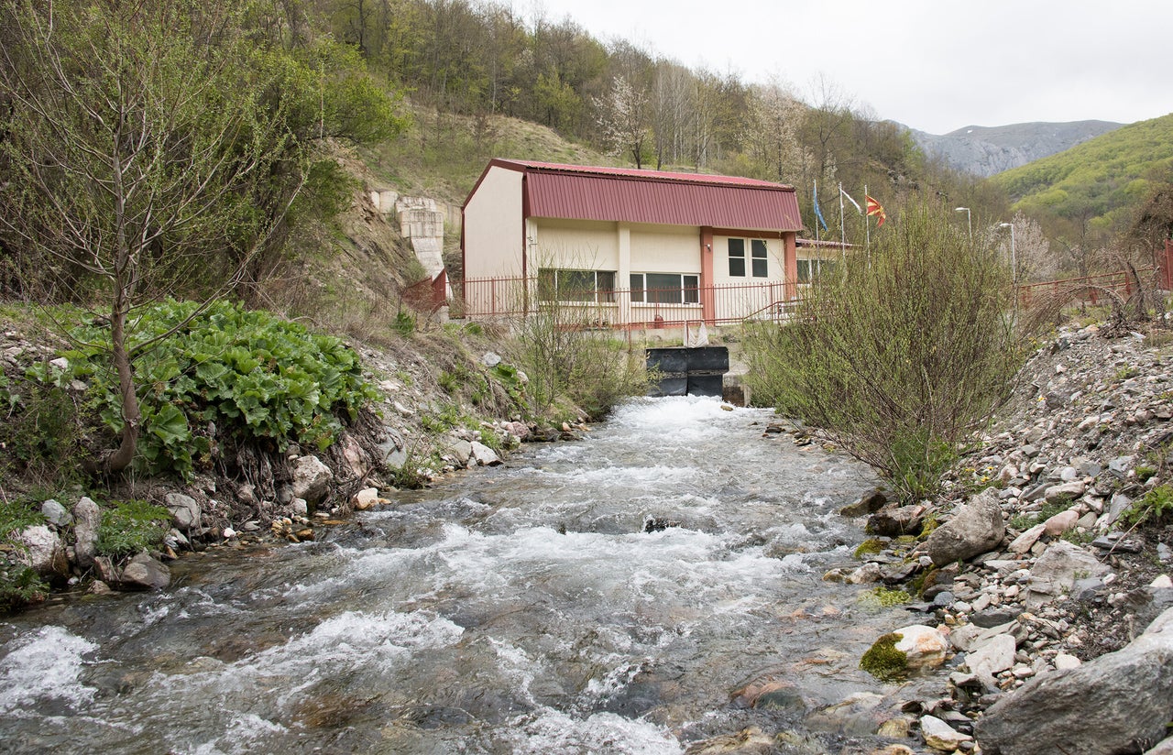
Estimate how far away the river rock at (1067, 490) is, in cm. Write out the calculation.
Edges: (1044, 497), (1085, 486)
Actual span ≈ 29.1 cm
Span in the image = √((1085 - 1044)² + (497 - 486)²) = 42 px
Focal length ≈ 760 px
Depth = focal length × actual span / span in the image = 760 × 29.1 / 42 = 526.6 cm
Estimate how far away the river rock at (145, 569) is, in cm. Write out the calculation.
Edges: (120, 576), (171, 576)
Actual span ≈ 37.2 cm
Span in the image = 171 - 120 = 51 px
Depth = focal length × actual span / span in the image = 760 × 37.2 / 51 = 554.4 cm
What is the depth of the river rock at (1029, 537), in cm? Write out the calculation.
Edges: (1013, 552), (1044, 524)
Actual span ≈ 27.6 cm
Span in the image = √((1044 - 1013)² + (552 - 524)²) = 42 px
Depth = focal length × actual span / span in the image = 760 × 27.6 / 42 = 499.4 cm
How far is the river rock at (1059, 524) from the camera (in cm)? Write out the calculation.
Edges: (1044, 532), (1079, 514)
Actual span ≈ 25.4 cm
Span in the image = √((1079 - 1044)² + (532 - 514)²) = 39 px
Depth = focal length × actual span / span in the image = 760 × 25.4 / 39 = 495.0 cm
